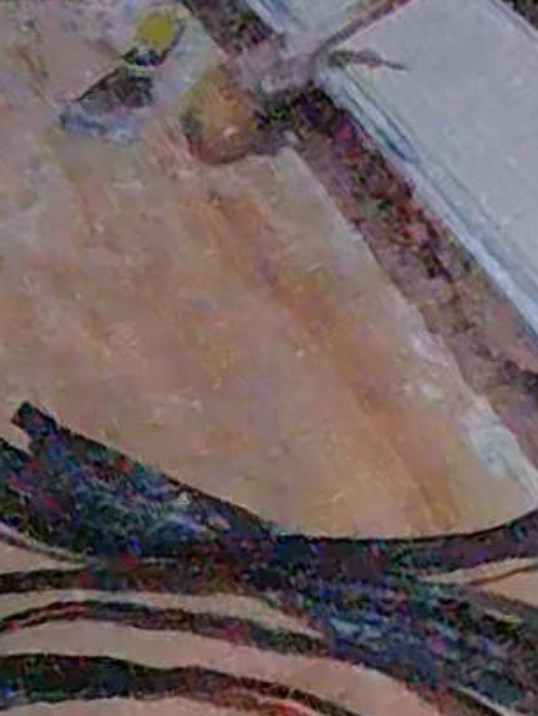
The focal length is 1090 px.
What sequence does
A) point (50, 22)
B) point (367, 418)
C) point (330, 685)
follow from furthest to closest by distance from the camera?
1. point (50, 22)
2. point (367, 418)
3. point (330, 685)

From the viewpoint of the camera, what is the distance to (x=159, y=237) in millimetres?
665

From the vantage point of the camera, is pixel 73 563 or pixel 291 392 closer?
pixel 73 563

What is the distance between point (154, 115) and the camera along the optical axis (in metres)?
0.749

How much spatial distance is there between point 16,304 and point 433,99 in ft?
1.056

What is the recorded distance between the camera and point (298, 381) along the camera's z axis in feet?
1.929

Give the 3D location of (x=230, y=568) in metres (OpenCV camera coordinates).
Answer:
(-0.018, 0.096, 0.493)

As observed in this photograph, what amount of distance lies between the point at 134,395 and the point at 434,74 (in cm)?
33.1

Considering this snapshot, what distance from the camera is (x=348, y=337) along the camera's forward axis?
618 millimetres

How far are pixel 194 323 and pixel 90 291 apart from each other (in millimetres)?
67

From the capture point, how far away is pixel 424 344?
0.622m

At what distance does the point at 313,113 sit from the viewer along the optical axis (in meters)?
0.736

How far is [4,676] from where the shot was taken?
1.449 ft

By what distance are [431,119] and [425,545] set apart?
0.339 metres

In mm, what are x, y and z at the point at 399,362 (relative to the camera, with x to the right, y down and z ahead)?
(72, 3, 610)

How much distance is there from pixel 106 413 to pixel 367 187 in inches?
10.41

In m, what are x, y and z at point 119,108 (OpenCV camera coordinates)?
(-0.104, -0.174, 0.750)

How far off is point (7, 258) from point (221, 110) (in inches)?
7.58

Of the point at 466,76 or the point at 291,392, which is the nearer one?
the point at 291,392

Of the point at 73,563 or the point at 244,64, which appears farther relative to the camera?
the point at 244,64

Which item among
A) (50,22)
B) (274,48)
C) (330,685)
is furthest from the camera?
(50,22)

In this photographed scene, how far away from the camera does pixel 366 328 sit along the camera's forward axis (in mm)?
623

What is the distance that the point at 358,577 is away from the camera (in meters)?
0.503
